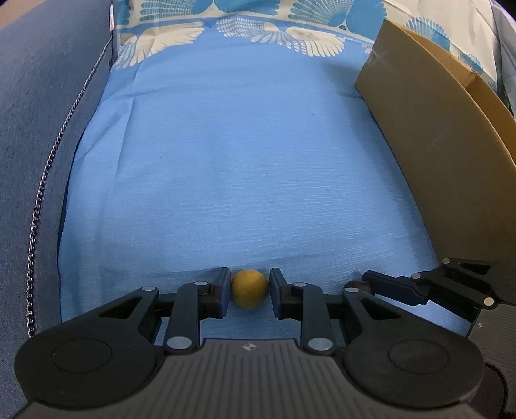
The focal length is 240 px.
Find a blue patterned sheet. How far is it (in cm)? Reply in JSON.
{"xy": [232, 143], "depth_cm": 23.7}
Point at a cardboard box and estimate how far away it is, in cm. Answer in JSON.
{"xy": [448, 130], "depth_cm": 17.3}
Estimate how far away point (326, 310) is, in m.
0.081
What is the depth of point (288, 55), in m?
0.330
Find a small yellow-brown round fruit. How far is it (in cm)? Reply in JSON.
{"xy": [250, 285], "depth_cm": 14.0}
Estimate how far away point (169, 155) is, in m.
0.221
